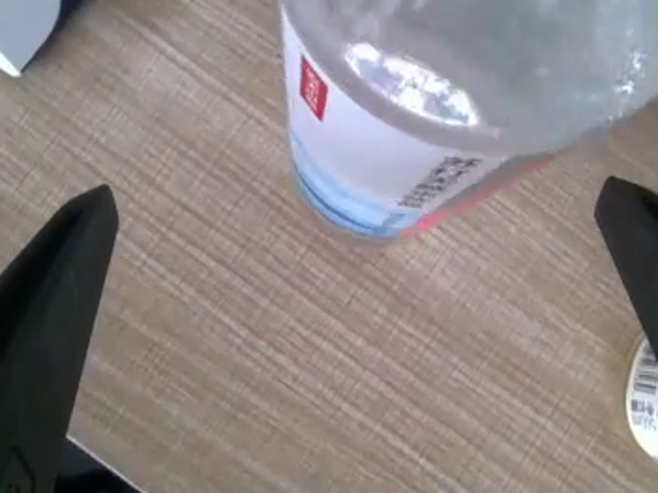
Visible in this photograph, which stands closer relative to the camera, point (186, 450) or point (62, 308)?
point (62, 308)

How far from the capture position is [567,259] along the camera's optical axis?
0.228 m

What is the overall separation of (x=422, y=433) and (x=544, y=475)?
4.5cm

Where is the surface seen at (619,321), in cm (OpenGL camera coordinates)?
(10.5, -2.7, -22.6)

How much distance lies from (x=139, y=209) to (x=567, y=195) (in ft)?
0.517

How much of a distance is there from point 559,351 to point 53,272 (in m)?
0.184

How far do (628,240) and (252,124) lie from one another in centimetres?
14.6

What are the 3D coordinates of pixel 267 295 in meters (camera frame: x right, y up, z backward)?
(-0.022, -0.017, -0.220)

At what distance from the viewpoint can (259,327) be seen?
0.220 meters

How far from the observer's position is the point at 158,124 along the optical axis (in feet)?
0.732

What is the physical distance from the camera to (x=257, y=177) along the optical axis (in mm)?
224

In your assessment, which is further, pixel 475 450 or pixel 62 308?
pixel 475 450

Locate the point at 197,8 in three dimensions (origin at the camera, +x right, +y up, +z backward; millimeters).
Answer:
(-50, 91, -228)

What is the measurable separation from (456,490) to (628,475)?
0.203 feet

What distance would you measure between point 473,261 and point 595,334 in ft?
0.168

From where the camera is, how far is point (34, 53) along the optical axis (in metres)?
0.222

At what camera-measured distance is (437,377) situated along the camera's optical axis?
0.221m

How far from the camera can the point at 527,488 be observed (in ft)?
0.720

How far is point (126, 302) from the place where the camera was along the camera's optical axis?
0.714 ft

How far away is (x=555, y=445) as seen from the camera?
0.221 meters
